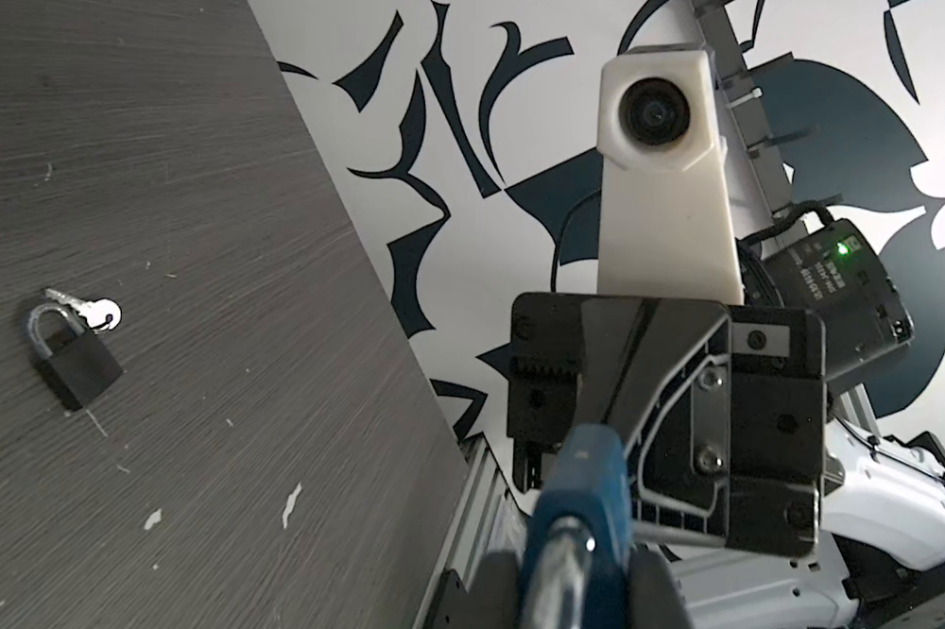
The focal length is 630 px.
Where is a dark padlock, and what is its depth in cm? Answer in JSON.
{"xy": [80, 369], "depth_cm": 32.2}
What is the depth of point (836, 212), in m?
0.727
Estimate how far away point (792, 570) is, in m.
0.469
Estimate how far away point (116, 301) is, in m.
0.370
